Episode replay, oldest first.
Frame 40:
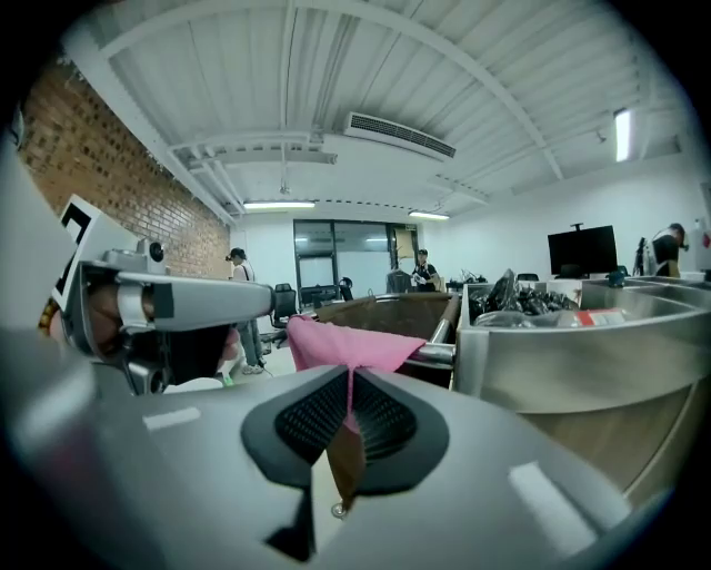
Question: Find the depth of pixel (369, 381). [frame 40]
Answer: ~8.9 cm.

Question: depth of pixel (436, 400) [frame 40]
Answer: ~6.3 cm.

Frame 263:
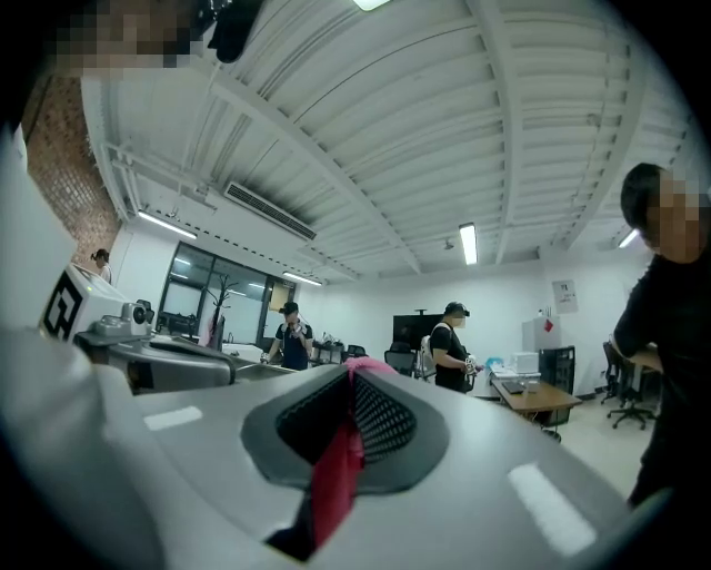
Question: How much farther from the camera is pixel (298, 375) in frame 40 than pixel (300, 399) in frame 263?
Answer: 2.4 cm.

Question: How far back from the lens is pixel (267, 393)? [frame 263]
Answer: ~6.1 cm.

